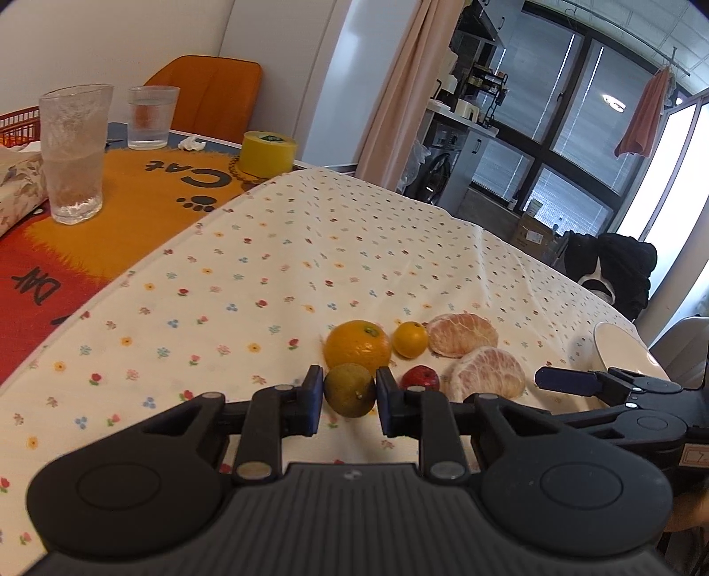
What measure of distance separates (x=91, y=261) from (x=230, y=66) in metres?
0.938

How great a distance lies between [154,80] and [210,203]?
0.921m

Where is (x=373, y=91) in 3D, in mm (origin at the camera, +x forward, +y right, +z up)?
(957, 73, 693)

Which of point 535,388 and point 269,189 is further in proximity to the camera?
point 269,189

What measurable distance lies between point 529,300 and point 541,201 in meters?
2.572

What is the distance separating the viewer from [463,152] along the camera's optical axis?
78.36 inches

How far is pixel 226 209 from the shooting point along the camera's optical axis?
296mm

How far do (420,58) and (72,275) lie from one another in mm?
1217

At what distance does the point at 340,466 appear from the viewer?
61mm

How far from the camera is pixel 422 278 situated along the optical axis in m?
0.325

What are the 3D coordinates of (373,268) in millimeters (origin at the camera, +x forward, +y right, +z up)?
(305, 20, 26)

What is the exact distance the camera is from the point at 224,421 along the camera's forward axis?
0.291 feet

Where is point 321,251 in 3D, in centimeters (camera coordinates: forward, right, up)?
(30.1, -2.9, 4.2)

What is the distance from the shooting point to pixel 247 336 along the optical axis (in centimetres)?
19.8

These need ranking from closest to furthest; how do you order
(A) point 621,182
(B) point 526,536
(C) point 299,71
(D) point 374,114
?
(B) point 526,536 < (C) point 299,71 < (D) point 374,114 < (A) point 621,182

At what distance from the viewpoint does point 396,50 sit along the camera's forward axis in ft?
2.931

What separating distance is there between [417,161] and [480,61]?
5.767 ft

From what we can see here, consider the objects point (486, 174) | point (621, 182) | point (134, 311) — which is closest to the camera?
point (134, 311)

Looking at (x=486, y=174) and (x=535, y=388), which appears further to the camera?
(x=486, y=174)

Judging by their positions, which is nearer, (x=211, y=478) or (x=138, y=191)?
(x=211, y=478)

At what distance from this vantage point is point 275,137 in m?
0.434

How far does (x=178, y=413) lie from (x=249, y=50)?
1.154 meters

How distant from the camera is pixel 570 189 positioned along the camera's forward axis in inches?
86.27
